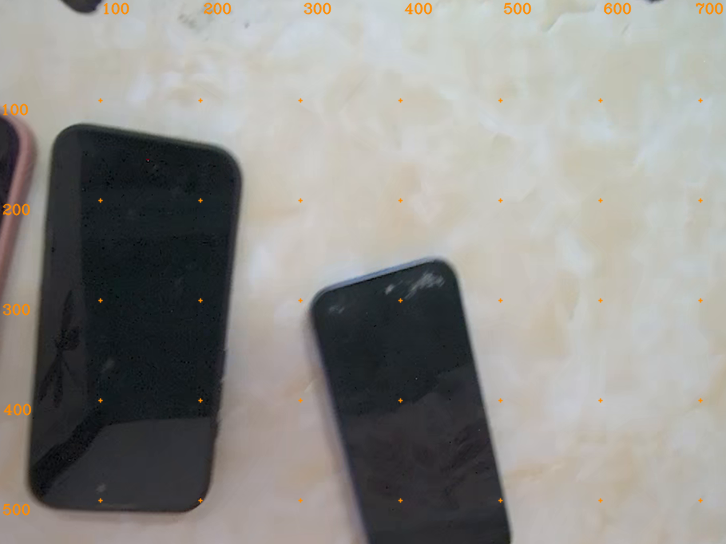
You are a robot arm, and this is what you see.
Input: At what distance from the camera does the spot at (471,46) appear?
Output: 9.7 in from the camera.
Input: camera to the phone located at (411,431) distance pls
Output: Depth: 9.9 in.
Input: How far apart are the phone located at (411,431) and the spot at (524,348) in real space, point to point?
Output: Roughly 2.7 in.
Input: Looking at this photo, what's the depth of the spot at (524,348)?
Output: 10.4 in.
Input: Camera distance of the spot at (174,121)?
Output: Around 9.1 in.
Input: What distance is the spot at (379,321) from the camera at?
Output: 9.6 in, roughly.
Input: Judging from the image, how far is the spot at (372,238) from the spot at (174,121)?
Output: I get 3.8 in.
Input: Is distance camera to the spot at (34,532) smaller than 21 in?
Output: Yes.
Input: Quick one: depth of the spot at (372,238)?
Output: The depth is 9.7 in.
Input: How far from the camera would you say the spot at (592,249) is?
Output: The camera is 10.4 in from the spot at (592,249).
